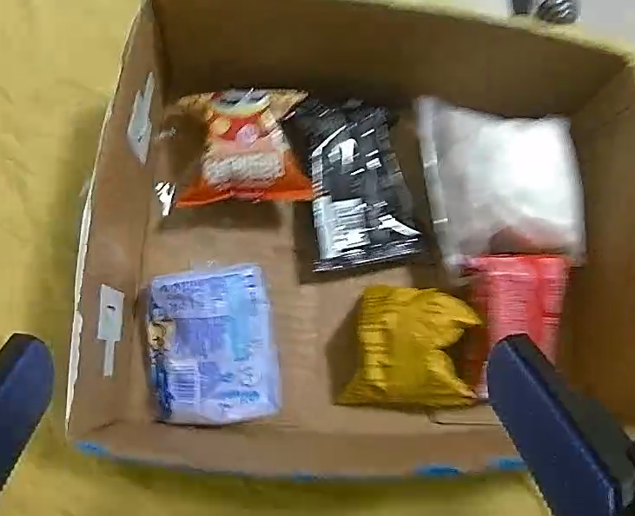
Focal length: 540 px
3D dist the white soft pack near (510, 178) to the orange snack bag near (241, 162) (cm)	17
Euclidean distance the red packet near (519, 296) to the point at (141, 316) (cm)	24
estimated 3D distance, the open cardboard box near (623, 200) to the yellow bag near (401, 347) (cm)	19
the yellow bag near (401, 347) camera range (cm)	31
